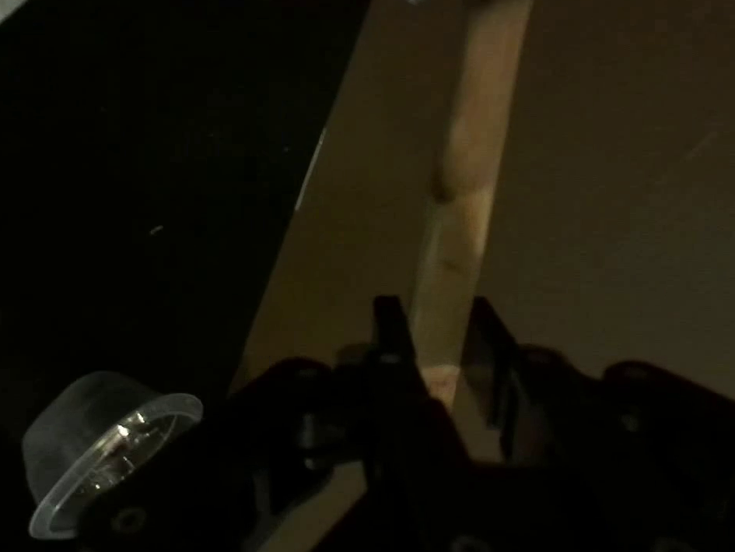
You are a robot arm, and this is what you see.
(1) From where this photo was taken, how far away is the wooden spoon at x=470, y=181? Tell me briefly.
Solution: It's 15.5 centimeters away.
(2) What distance is there between the surface at x=685, y=106 and the wooden spoon at x=470, y=181? Tell me briefly.
Solution: 28.5 centimeters
(3) In this picture, how far from the camera is the surface at x=377, y=117? Tell me briefly.
Solution: Maybe 54.3 centimeters.
(4) Please tell me the depth of the surface at x=523, y=294 as seen from the camera. Tell me briefly.
Solution: Its depth is about 48.1 centimeters.
(5) Taking depth into account, what's the distance between the surface at x=397, y=363 and the surface at x=607, y=51? Tell me briefly.
Solution: I get 34.4 centimeters.
(6) As seen in the photo, which lies farther from the camera: the surface at x=397, y=363 or the surface at x=685, y=106? Tell me briefly.
Solution: The surface at x=685, y=106, I'd say.
(7) Please verify whether the lens is less than 20 centimeters from the surface at x=393, y=133.
Solution: no
(8) Measure how far the surface at x=393, y=133 and the surface at x=531, y=309 are from each other. Tell me briefly.
Solution: approx 20.4 centimeters
